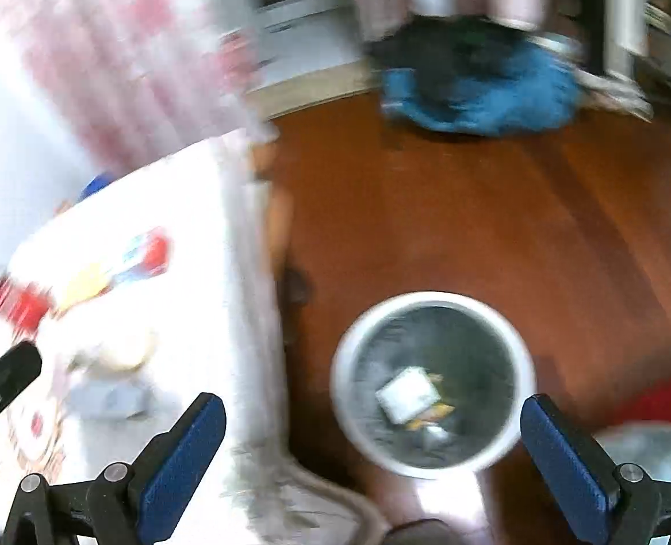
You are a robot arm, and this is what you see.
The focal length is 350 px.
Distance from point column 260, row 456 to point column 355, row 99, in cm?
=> 122.2 cm
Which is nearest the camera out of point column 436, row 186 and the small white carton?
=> The small white carton
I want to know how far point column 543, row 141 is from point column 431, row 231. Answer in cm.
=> 52.9 cm
